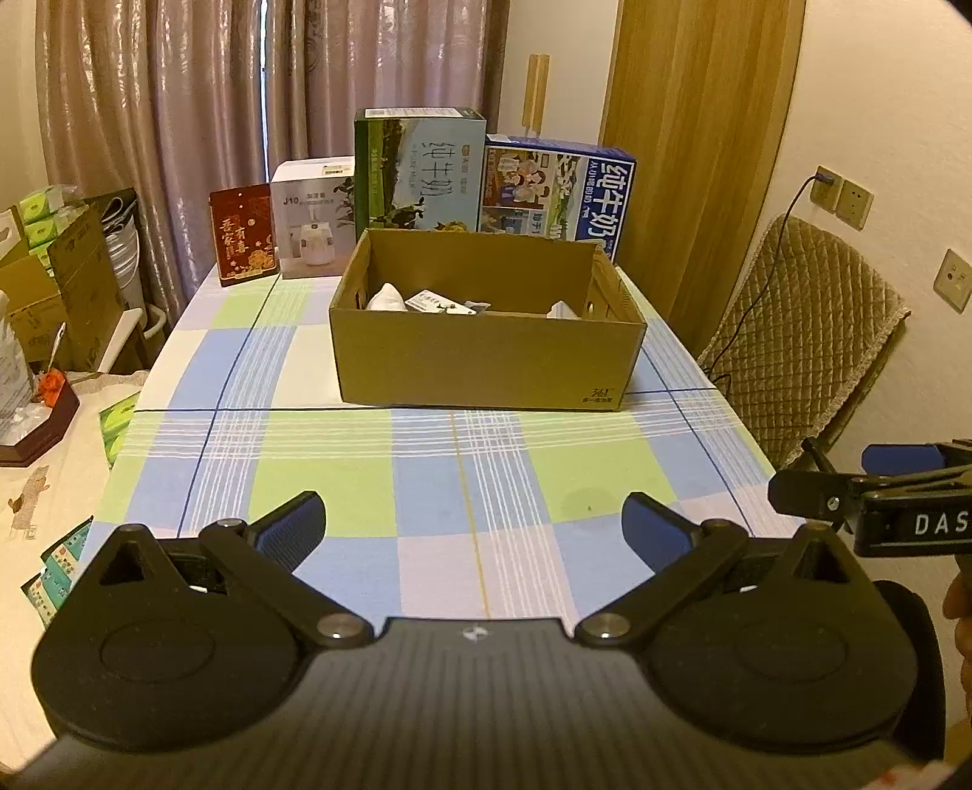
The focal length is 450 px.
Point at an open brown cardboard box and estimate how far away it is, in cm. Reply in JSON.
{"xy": [486, 359], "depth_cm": 47.5}
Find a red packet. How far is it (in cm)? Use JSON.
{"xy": [243, 234], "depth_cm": 65.1}
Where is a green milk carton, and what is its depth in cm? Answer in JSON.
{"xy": [420, 174], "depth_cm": 64.7}
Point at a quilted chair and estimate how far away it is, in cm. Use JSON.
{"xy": [808, 341], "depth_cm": 77.0}
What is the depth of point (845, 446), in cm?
74.5
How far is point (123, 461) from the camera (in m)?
0.40
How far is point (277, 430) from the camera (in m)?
0.47
